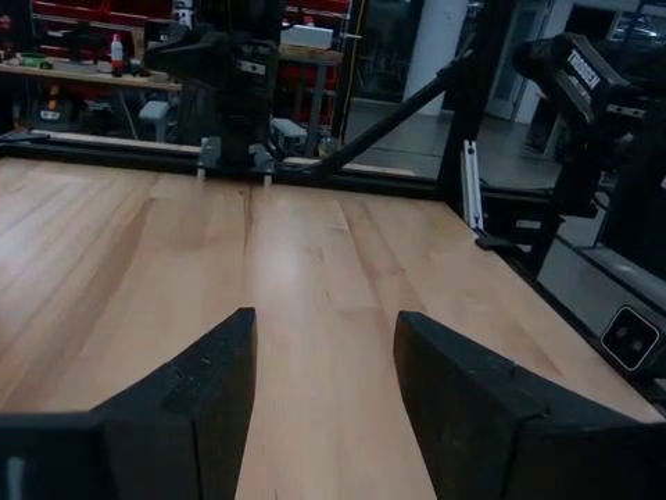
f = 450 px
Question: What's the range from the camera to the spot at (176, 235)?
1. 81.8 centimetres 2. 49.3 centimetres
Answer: 2.

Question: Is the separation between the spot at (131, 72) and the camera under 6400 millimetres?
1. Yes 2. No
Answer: 1.

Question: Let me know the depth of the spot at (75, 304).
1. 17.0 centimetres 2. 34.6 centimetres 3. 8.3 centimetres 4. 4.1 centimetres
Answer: 2.

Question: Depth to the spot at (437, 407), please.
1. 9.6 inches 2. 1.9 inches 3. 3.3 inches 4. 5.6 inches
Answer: 3.

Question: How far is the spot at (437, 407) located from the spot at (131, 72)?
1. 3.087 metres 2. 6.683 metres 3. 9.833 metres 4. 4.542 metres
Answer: 1.

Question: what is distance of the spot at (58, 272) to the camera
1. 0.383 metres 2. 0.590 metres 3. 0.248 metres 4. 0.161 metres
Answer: 1.

